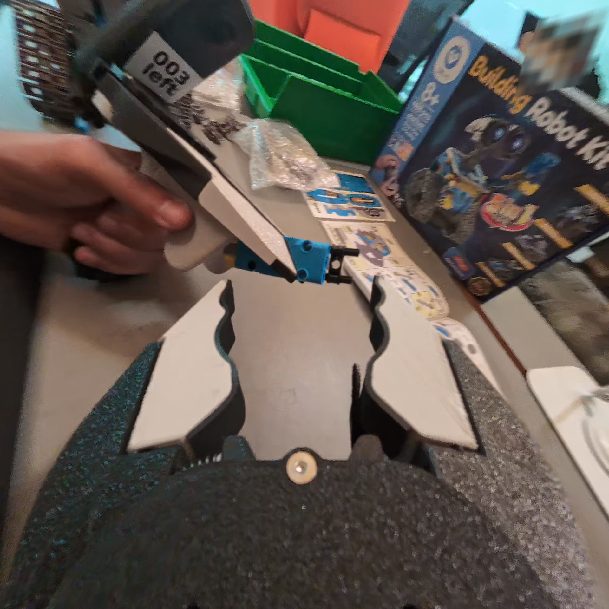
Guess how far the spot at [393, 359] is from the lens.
~0.082 meters
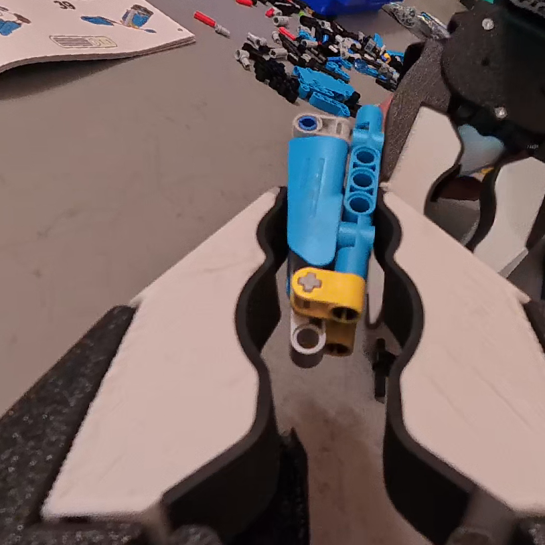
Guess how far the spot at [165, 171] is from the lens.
~0.273 meters
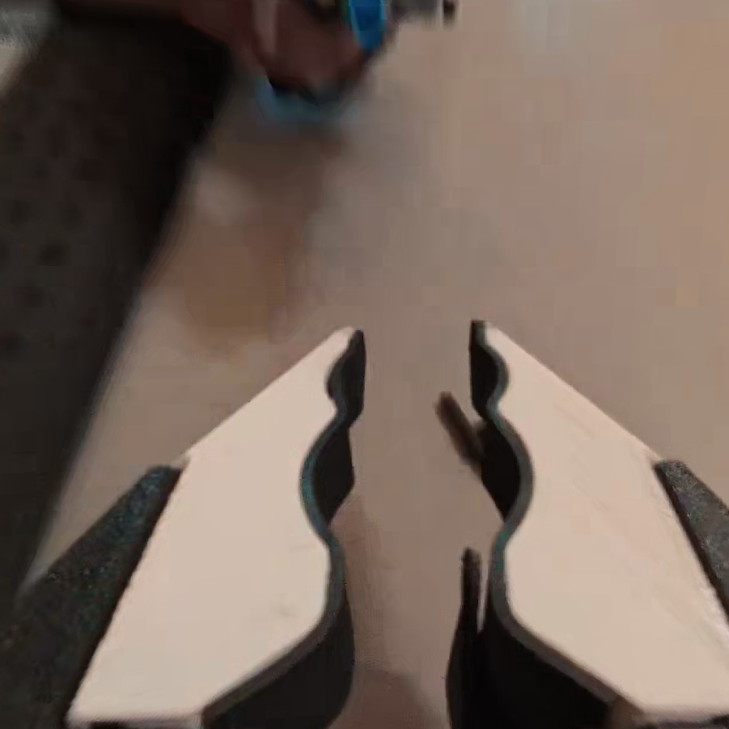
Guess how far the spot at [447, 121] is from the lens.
~0.305 meters
